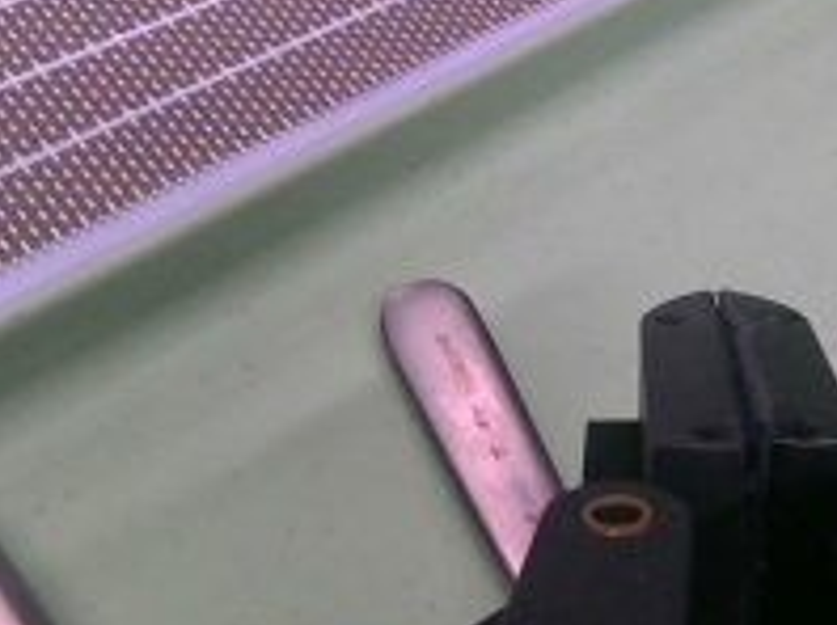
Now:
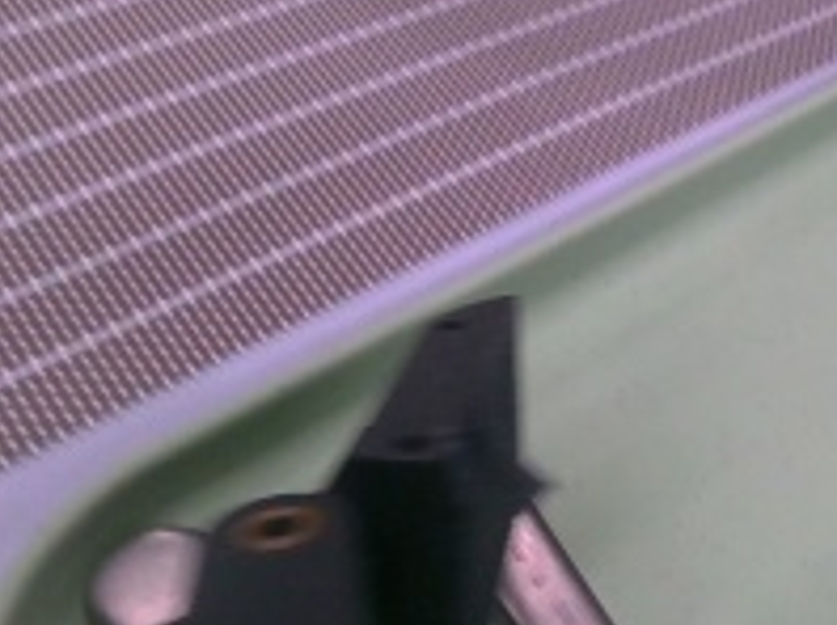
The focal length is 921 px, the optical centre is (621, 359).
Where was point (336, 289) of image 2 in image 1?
[128, 184]
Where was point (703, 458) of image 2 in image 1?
[567, 374]
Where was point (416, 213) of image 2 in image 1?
[232, 91]
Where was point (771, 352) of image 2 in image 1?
[655, 249]
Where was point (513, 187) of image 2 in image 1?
[354, 59]
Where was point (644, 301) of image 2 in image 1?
[504, 192]
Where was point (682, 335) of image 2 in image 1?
[549, 231]
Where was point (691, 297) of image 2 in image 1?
[561, 186]
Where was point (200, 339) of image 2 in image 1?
out of view
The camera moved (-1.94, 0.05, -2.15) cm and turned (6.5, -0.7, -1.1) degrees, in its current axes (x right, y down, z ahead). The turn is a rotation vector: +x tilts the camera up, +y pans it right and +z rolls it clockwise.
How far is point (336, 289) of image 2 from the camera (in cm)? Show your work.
Same point in image 1: (128, 184)
Lens distortion: small
Without the rotation = (128, 184) rotated by (-6.5, 0.7, 1.1) degrees = (152, 282)
Parallax in x = 152 − 336 = -184 px
Pixels from centre = 152 − 621 = -469 px
Depth = (focal length × move right − pixels from centre × move ahead) ÷ parallax = (921 × (-1.94) − (-469) × (-2.15)) ÷ (-184) = (-1786.74 − 1008.35) ÷ (-184) = -2795.09 ÷ (-184) = 15.2 cm
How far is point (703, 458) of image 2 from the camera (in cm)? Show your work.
Same point in image 1: (567, 374)
Lens distortion: small
Without the rotation = (567, 374) rotated by (-6.5, 0.7, 1.1) degrees = (577, 478)
Parallax in x = 577 − 703 = -126 px
Pixels from centre = 577 − 621 = -44 px
Depth = (focal length × move right − pixels from centre × move ahead) ÷ parallax = (921 × (-1.94) − (-44) × (-2.15)) ÷ (-126) = (-1786.74 − 94.6) ÷ (-126) = -1881.34 ÷ (-126) = 14.9 cm
